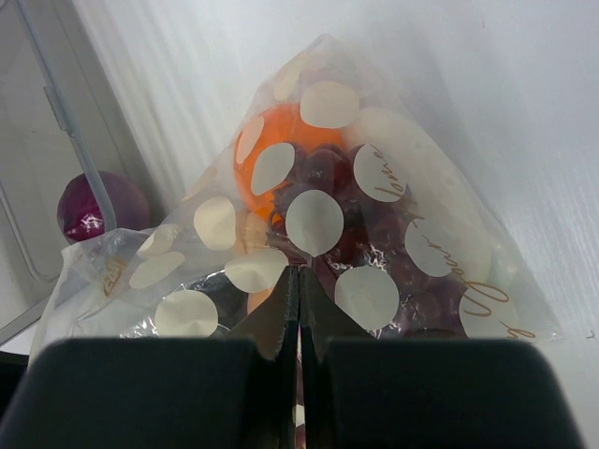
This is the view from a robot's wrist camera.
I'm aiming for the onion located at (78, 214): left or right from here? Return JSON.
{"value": "left"}
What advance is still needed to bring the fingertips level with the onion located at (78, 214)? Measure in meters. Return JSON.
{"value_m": 0.117}
